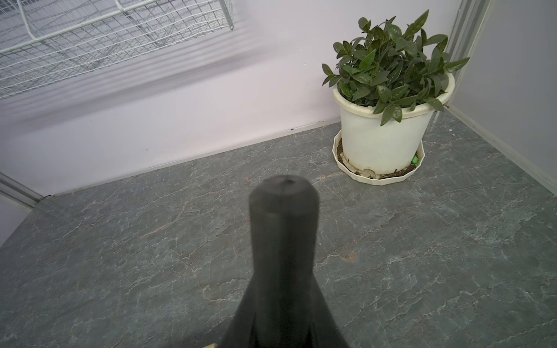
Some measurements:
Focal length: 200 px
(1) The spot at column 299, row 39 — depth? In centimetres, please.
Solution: approximately 41.1 cm
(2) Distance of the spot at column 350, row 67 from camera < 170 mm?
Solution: no
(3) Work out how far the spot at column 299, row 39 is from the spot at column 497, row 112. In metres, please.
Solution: approximately 0.409 m
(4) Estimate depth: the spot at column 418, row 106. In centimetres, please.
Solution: approximately 25.1 cm
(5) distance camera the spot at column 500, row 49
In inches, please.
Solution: approximately 14.3 in
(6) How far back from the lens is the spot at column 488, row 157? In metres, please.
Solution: approximately 0.348 m
